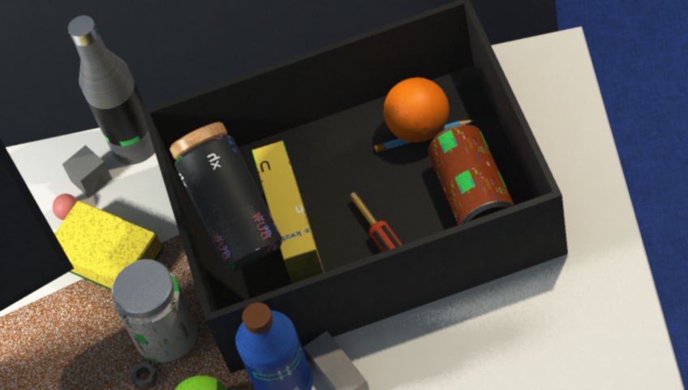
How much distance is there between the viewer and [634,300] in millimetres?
1847

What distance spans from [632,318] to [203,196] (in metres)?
0.484

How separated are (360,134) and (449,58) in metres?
0.141

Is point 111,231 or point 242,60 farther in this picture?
point 242,60

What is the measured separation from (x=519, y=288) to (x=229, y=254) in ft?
1.077

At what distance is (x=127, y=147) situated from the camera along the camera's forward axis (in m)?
2.032

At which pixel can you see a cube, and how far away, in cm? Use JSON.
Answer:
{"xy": [87, 171], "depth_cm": 202.0}

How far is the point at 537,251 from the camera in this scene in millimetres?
1866

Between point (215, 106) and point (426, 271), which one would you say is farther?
point (215, 106)

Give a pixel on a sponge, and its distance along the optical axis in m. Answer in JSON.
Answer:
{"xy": [104, 244], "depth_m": 1.954}

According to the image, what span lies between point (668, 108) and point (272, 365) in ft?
3.939

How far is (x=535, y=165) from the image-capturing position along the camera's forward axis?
1.854 m

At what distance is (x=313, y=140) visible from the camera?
2030mm

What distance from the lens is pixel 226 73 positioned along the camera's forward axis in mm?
2498

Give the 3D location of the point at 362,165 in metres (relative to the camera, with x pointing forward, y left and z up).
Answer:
(1.999, -0.022, 0.035)

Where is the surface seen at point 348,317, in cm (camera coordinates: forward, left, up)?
(185.6, -0.5, -13.4)

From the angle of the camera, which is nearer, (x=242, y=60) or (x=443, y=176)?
(x=443, y=176)

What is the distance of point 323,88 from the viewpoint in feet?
6.575

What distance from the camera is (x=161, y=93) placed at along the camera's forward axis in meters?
2.516
